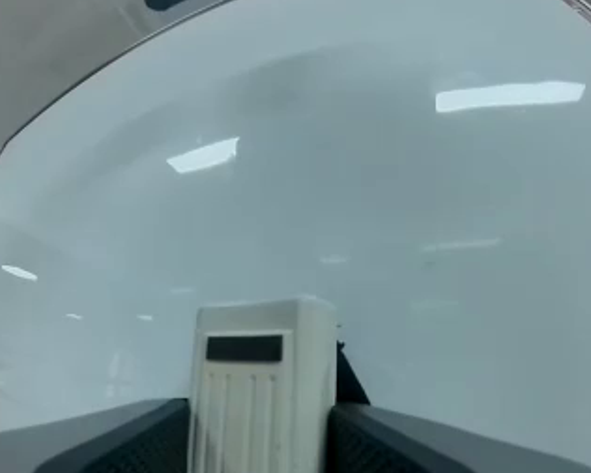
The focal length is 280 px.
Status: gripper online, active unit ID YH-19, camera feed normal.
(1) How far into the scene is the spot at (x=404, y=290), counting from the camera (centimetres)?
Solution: 15.4 cm.
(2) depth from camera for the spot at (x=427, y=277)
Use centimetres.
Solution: 15.3 cm.
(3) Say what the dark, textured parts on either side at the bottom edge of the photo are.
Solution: They are the jaws of the gripper.
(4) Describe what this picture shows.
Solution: A gripper's dark jaws hold a whitish, ribbed block-like object with a dark rectangle on it, above a glossy pale surface that reflects ceiling lights.
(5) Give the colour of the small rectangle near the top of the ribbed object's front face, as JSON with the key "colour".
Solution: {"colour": "black"}
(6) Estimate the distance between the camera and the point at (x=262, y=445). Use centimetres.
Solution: 7.5 cm.
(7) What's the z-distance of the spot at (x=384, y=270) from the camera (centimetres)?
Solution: 16.1 cm.
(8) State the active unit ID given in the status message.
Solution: Unit ID YH-19
